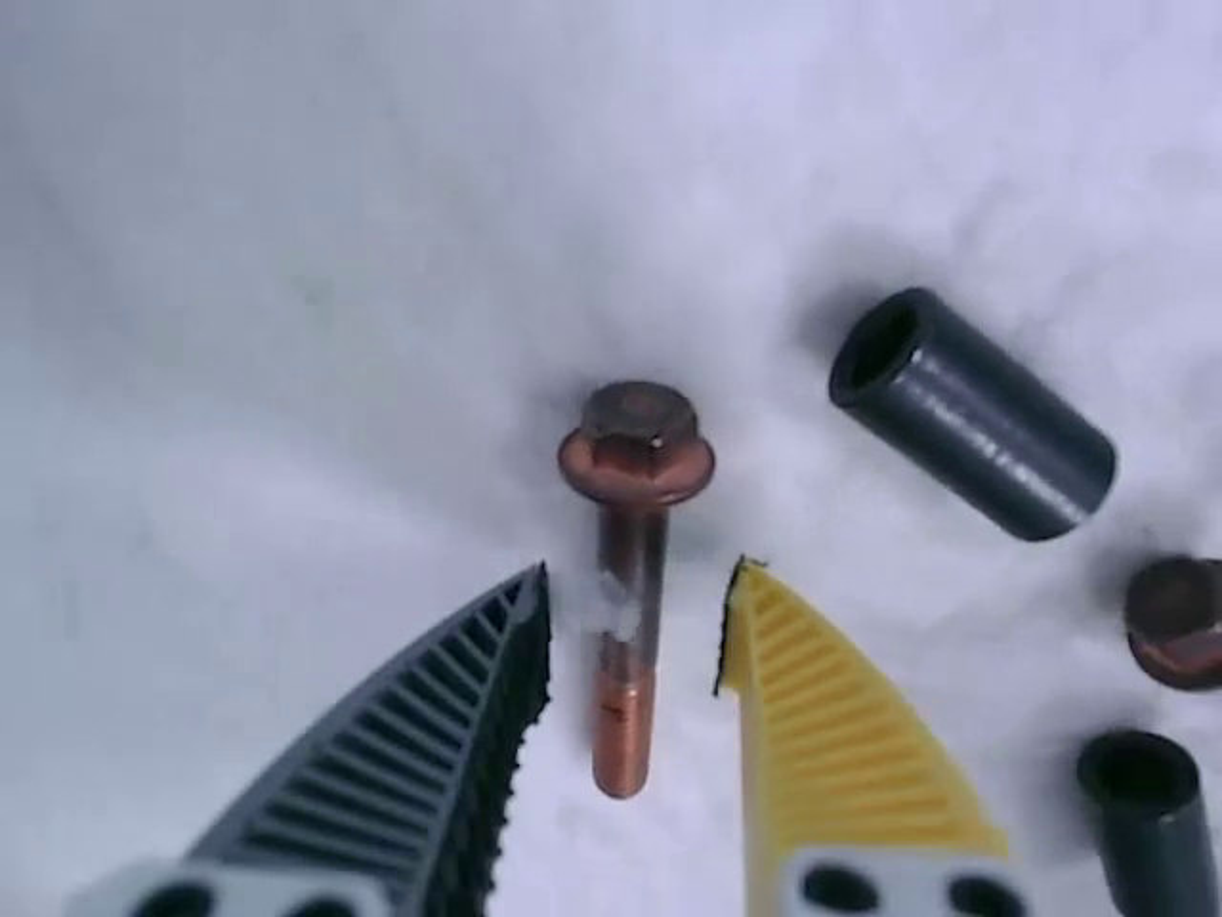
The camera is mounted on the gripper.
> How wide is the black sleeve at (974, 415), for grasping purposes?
0.6 inches.
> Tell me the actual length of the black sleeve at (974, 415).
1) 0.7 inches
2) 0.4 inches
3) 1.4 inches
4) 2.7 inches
3)
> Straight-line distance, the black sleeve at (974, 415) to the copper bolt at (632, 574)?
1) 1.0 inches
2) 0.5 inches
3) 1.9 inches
3)
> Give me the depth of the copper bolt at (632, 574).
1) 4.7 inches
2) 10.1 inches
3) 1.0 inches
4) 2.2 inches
1)
